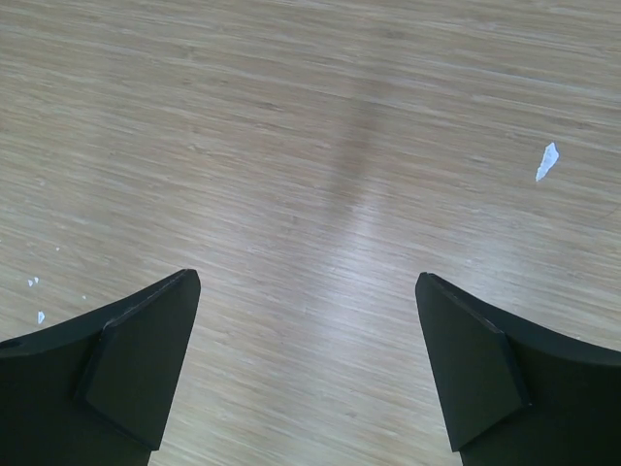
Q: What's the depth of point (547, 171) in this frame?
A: I'd say 11.3 in.
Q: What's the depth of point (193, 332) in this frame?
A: I'd say 15.2 in.
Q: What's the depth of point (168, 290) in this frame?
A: I'd say 4.7 in.
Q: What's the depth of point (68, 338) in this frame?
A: I'd say 3.1 in.
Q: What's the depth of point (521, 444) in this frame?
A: I'd say 3.0 in.
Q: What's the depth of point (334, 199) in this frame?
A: I'd say 13.0 in.
